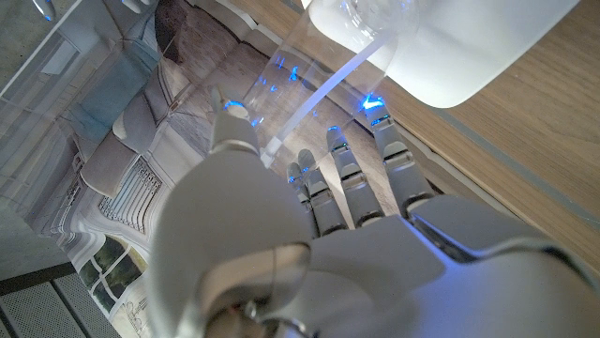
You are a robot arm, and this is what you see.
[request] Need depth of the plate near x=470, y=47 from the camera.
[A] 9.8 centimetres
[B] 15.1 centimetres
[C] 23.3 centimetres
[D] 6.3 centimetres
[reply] B
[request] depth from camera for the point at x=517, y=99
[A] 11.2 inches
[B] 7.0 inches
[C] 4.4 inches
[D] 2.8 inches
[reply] B
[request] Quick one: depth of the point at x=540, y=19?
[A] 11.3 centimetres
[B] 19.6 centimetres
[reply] A
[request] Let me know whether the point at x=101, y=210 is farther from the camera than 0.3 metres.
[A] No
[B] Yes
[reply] B
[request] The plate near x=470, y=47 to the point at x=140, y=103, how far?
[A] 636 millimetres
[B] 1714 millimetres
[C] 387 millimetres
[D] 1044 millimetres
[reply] A
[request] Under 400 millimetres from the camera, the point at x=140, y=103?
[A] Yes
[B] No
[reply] B
